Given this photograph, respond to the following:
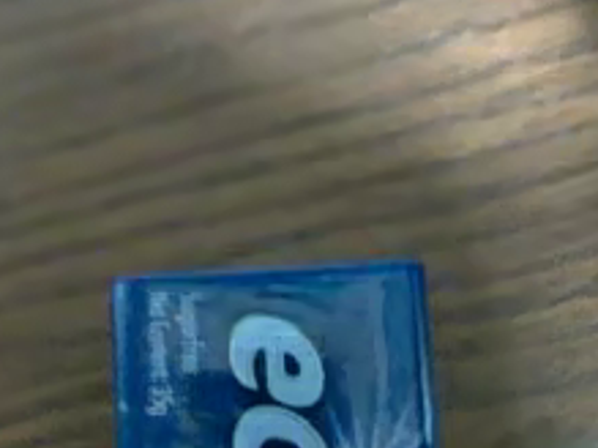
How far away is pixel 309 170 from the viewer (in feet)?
0.433

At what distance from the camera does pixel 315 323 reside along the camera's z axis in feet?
0.346

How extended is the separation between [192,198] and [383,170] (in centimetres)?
2.8

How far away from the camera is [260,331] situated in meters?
0.105

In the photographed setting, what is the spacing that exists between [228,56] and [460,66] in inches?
1.37

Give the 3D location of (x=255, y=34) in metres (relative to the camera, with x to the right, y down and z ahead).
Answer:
(-0.007, -0.029, 0.136)

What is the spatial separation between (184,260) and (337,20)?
44 millimetres

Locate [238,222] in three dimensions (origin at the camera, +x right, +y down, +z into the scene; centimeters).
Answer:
(-0.9, 0.0, 13.0)

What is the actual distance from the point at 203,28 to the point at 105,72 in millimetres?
17

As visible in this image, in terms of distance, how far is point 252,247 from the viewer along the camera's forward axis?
130 millimetres

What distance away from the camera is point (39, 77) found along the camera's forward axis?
0.436 feet

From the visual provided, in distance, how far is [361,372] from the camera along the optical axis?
0.344 feet

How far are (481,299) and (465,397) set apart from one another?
0.046 ft

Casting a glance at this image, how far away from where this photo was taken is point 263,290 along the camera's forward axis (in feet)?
0.348

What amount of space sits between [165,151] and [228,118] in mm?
11

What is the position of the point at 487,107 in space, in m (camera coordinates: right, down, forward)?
(0.027, -0.017, 0.135)

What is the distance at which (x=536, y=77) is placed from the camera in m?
0.136

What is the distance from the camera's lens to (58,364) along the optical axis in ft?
0.410
